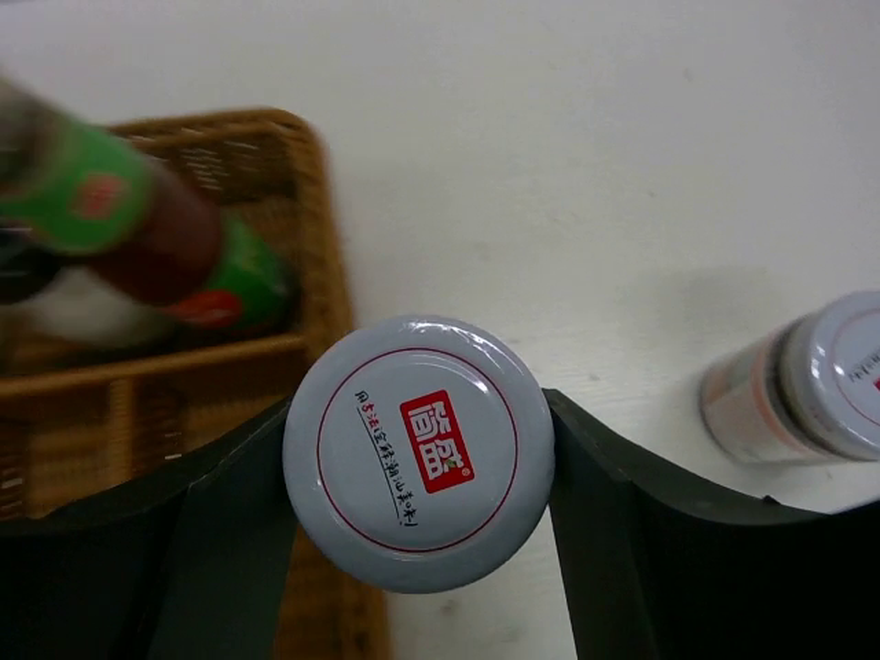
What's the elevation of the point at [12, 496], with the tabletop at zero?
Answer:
It's 1.7 cm up.
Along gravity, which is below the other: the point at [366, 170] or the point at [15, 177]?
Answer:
The point at [366, 170] is lower.
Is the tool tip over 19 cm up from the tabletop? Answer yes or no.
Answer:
no
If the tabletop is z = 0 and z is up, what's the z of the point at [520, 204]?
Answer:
It's 0.0 cm up.
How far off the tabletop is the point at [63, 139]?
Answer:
It's 16.6 cm up.
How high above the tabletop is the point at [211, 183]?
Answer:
Its height is 3.0 cm.
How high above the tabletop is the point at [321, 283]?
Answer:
It's 6.2 cm up.
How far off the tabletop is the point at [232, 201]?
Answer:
Its height is 1.5 cm.
